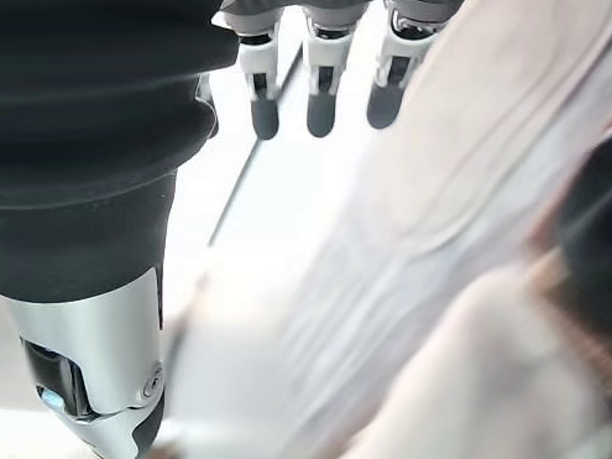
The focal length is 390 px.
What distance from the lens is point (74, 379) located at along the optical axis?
68mm

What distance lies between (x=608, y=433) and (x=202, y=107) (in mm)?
453

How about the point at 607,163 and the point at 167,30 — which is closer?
the point at 167,30

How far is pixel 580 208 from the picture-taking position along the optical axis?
1.236 feet

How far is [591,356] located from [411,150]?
0.679 meters

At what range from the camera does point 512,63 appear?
81.5 centimetres

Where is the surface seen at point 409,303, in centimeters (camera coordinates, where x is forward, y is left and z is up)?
(87.4, -22.6, -16.1)

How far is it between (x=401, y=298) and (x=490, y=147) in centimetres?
36.0

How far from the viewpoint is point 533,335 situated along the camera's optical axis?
41.7 centimetres

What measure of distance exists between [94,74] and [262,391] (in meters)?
1.403

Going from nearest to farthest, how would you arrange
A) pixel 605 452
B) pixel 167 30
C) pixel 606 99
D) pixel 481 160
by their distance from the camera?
pixel 167 30 → pixel 605 452 → pixel 606 99 → pixel 481 160

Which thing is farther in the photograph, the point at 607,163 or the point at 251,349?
the point at 251,349

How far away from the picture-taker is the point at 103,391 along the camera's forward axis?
0.071 meters

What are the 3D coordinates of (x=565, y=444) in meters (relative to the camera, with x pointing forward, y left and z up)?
(0.348, -0.217, -0.181)

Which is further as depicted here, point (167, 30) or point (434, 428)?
point (434, 428)

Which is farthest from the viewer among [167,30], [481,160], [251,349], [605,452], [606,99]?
[251,349]

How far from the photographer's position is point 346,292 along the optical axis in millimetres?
1065

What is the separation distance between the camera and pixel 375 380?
0.903 m

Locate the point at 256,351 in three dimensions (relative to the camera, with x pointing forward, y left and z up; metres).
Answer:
(1.420, 0.180, -0.451)

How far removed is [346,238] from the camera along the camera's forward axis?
1126 millimetres

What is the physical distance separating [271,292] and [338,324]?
42.9 cm

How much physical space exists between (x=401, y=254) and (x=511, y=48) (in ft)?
1.546

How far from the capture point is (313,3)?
111 mm
